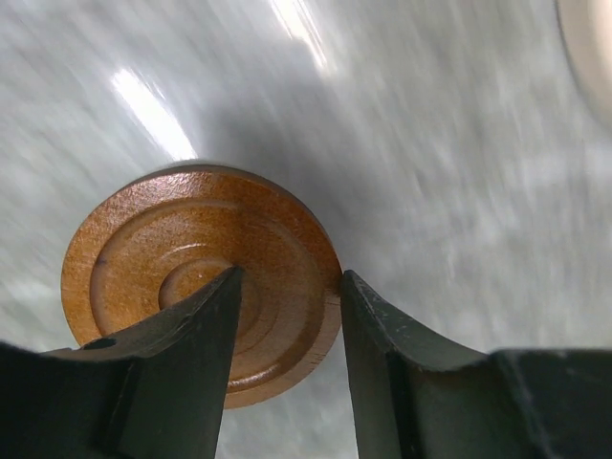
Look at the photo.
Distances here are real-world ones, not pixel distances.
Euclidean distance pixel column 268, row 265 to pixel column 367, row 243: 4.2 cm
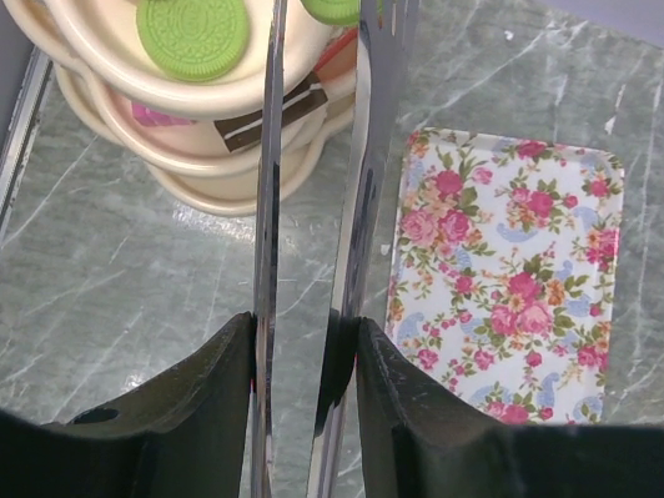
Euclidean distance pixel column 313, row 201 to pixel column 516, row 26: 25.7 cm
